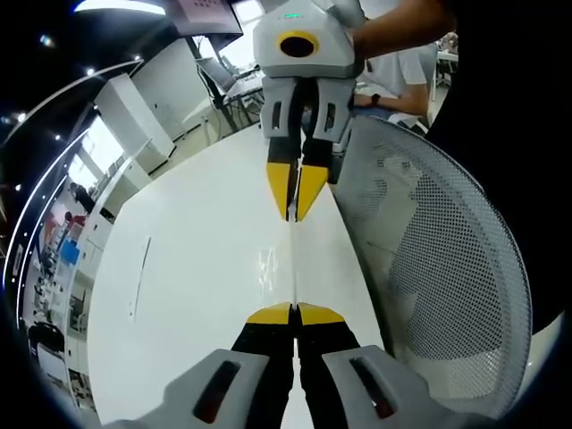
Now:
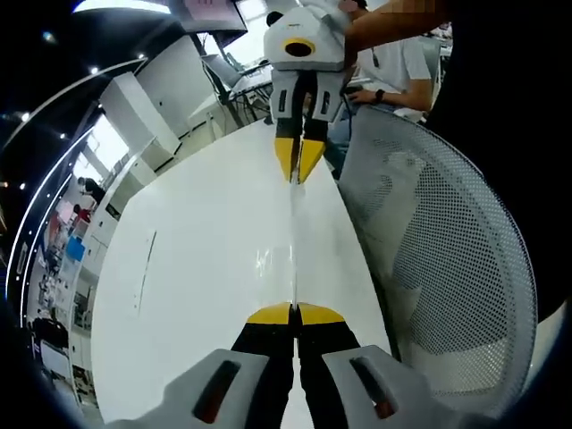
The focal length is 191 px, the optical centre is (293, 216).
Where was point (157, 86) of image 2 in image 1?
[152, 88]
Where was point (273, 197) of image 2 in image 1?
[268, 202]
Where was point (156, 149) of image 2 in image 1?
[151, 152]
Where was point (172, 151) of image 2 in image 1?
[167, 154]
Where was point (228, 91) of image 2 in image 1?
[222, 95]
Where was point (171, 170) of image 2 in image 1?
[166, 174]
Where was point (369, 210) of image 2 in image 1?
[364, 215]
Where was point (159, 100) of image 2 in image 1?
[154, 102]
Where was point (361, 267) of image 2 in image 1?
[357, 273]
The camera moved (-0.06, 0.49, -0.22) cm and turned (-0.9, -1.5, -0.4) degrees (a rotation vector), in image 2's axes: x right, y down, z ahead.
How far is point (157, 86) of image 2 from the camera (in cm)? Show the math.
Same point in image 1: (152, 88)
Lens distortion: too large to triangulate
Estimated depth ≈ 275.4 cm
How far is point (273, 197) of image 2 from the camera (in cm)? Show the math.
Same point in image 1: (268, 202)
Lens distortion: small
Corrected for the turn = (268, 202) rotated by (0.9, 1.5, 0.4) degrees = (273, 199)
Parallax in y = 199 − 197 = 2 px, too small to triangulate
Estimated depth ≈ 41.4 cm
